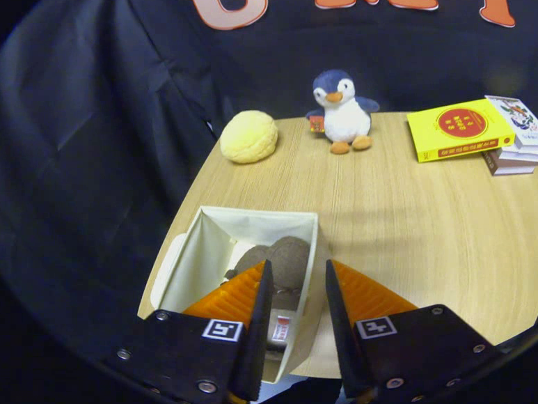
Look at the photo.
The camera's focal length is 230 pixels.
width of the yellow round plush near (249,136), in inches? About 6.3 inches
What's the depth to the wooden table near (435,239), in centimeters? About 35.4 centimeters
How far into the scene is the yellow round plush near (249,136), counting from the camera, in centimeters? About 56.0 centimeters
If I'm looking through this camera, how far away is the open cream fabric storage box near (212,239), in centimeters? About 36.2 centimeters
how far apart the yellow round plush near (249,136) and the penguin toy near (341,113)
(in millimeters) About 234 millimeters
